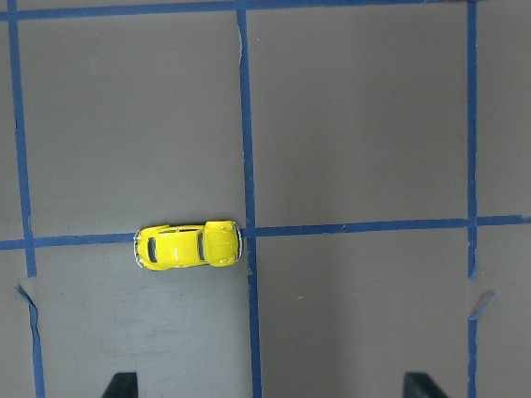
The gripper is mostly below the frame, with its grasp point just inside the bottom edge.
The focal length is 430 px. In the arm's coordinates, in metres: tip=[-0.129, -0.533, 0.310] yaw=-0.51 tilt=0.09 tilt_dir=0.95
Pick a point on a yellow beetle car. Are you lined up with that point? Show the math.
Yellow beetle car: at (165, 248)
Going straight down, the gripper lands at: (244, 273)
Error right in the image: about -0.080 m
Error up in the image: about 0.032 m
Image right, in the arm's axes = (cos(yaw), sin(yaw)) = (cos(-0.51), sin(-0.51)) = (0.873, -0.488)
Image up, in the arm's axes = (-sin(yaw), cos(yaw)) = (0.488, 0.873)
Move = error right * image right + error up * image up = -0.080 * (0.873, -0.488) + 0.032 * (0.488, 0.873) = (-0.054, 0.067) m
Goal = tip + move = (-0.129, -0.533) + (-0.054, 0.067) = (-0.183, -0.466) m
Distance to move = sqrt((-0.054)^2 + 0.067^2) = 0.086 m
Lined up (within 0.02 m)? 0.086 >= 0.02, so no
